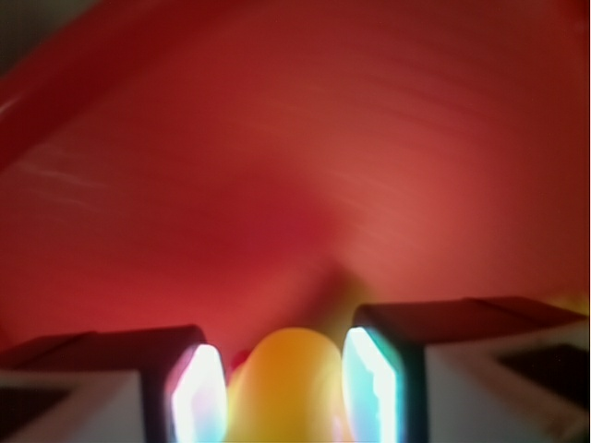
<question>Which has more distance from the camera: the point at [560, 266] or the point at [30, 71]? Return JSON.</question>
<answer>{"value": "point at [560, 266]"}</answer>
